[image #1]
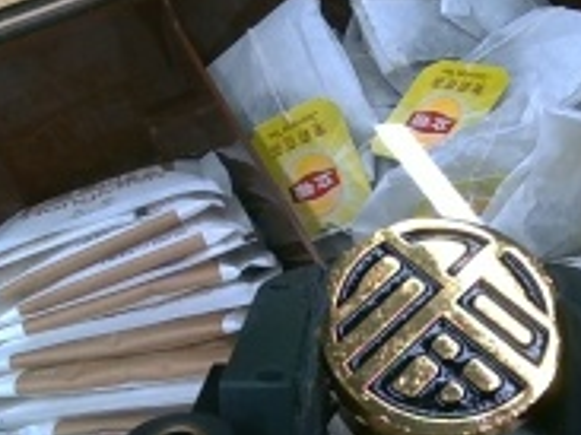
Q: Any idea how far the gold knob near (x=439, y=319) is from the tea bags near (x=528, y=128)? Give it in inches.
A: 2.8 in
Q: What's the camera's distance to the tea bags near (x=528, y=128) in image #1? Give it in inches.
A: 5.8 in
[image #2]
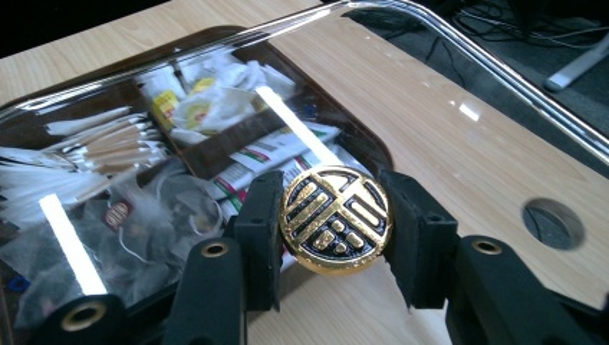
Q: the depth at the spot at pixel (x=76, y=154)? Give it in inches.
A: 10.0 in
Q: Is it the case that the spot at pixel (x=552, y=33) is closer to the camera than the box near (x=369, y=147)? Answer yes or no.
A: No
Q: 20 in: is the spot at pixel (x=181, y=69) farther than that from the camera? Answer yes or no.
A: No
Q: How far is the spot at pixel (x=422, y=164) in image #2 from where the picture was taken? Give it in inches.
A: 11.9 in
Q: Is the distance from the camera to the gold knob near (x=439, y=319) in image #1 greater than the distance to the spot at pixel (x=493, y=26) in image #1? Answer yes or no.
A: No
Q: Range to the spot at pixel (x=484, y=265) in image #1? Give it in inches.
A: 3.7 in
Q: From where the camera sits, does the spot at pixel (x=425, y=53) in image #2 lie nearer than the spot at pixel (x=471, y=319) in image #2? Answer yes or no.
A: No
